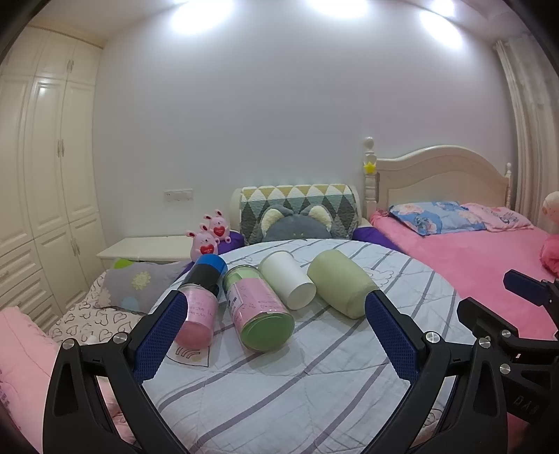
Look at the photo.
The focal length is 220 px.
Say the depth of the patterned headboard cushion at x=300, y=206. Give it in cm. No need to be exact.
118 centimeters.
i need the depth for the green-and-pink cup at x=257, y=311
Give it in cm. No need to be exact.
23 centimeters.
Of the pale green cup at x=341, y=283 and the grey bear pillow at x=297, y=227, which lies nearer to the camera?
The pale green cup.
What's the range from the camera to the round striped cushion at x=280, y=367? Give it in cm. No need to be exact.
21 centimeters.
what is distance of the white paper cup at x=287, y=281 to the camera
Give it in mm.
317 millimeters.
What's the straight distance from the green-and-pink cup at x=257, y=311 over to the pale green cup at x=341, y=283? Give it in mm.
128 millimeters.
